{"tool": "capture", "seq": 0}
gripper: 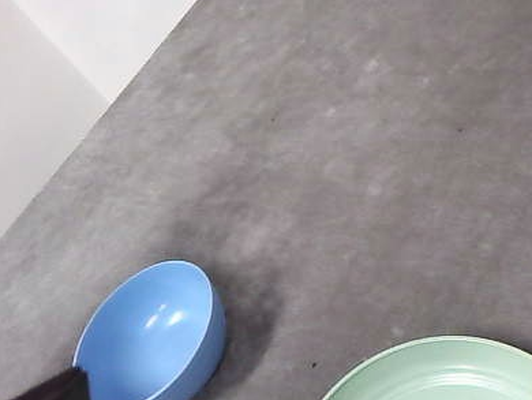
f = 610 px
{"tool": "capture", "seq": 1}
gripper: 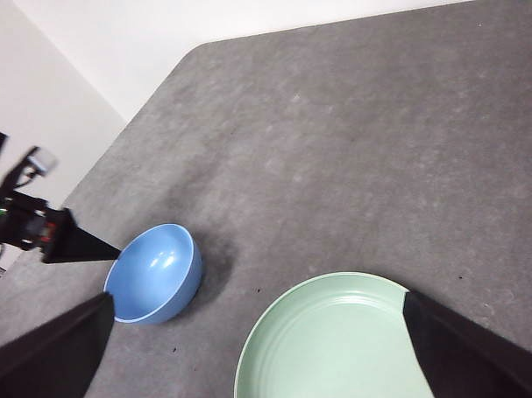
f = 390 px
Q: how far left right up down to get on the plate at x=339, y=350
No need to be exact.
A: right 3 inches, down 7 inches
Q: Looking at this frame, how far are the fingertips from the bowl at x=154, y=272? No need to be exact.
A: 18 inches
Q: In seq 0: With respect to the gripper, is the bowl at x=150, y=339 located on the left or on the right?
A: left
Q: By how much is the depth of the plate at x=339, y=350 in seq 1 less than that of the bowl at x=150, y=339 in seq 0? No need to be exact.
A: 7 inches
